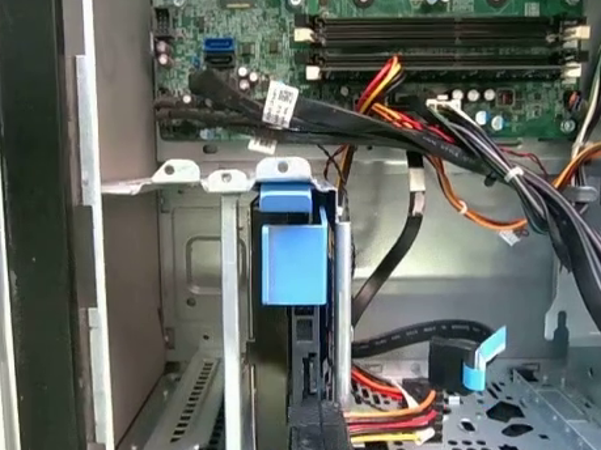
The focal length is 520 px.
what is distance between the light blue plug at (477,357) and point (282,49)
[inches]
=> 8.3 inches
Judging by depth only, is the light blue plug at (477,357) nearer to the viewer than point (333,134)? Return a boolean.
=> True
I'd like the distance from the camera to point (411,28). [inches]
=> 11.3 inches
